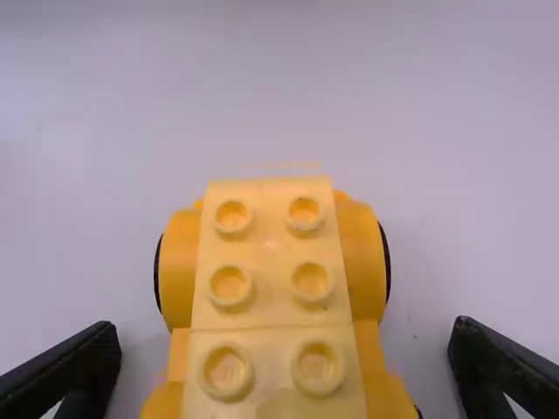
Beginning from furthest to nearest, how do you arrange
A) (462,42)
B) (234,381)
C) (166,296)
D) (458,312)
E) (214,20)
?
(214,20) > (462,42) > (458,312) > (166,296) > (234,381)

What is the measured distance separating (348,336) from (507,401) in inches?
1.92

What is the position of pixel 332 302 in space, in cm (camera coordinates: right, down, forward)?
(1.0, 1.8, 6.8)

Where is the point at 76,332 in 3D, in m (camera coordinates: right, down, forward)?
(-0.064, 0.037, 0.106)

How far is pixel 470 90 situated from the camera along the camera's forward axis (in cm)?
16.3

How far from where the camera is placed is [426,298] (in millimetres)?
108

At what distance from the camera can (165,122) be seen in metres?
0.157

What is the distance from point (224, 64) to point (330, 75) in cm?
5.6

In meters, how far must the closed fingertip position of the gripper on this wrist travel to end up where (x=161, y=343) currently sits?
0.038

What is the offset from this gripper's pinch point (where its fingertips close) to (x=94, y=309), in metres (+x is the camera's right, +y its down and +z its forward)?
(-0.061, -0.004, 0.015)

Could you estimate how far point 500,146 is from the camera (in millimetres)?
143

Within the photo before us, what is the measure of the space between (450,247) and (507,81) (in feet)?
0.341

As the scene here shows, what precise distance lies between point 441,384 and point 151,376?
0.271 ft

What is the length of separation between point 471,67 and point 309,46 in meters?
0.084

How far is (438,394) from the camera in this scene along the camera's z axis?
0.094 m

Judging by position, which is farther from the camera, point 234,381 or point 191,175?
point 191,175

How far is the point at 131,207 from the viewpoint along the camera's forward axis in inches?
5.18

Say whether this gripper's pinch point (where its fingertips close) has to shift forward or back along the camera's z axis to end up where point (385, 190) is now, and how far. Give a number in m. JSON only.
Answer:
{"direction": "forward", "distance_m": 0.037}

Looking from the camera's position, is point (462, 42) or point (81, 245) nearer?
point (81, 245)

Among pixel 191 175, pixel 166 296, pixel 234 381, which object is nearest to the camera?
pixel 234 381

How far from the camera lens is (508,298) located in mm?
107

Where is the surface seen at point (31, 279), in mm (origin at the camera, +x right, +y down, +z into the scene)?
(-86, 23, 116)

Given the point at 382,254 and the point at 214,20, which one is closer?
the point at 382,254

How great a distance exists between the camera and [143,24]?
206mm

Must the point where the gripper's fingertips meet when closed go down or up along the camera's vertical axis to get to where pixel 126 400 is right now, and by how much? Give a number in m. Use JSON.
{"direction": "down", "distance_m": 0.018}

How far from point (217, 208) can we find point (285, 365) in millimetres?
37

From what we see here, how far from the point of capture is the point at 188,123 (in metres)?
0.156
